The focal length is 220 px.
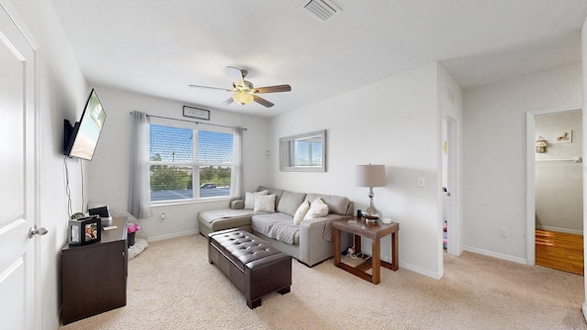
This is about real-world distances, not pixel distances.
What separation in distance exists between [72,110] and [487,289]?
15.5 ft

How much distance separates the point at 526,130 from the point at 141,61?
4907 mm

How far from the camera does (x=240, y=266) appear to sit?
2148 mm

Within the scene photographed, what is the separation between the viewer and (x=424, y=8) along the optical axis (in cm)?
182

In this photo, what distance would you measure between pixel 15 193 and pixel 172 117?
10.5 ft

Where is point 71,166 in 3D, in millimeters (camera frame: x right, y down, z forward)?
(-2358, 19, 2286)

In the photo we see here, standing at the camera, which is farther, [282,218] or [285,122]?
[285,122]

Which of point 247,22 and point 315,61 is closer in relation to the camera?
point 247,22

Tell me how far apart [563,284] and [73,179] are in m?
5.44

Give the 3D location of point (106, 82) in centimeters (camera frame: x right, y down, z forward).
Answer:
(-275, -120, 321)

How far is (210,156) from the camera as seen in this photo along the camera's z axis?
4569mm

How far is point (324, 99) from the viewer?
4.02m

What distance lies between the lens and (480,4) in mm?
1792

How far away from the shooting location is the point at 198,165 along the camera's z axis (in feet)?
14.4

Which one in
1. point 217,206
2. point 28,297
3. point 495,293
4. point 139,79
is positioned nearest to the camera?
point 28,297

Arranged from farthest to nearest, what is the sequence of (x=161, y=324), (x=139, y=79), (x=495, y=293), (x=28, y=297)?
(x=139, y=79), (x=495, y=293), (x=161, y=324), (x=28, y=297)

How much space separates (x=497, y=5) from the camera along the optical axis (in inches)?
71.2

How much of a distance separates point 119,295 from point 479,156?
474 cm

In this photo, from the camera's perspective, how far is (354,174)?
3.28m

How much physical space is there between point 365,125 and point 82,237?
3.50 m

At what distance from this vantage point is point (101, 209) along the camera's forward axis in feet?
9.19

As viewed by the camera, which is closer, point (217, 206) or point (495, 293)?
point (495, 293)

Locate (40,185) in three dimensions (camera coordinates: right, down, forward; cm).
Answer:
(-164, 13, 138)
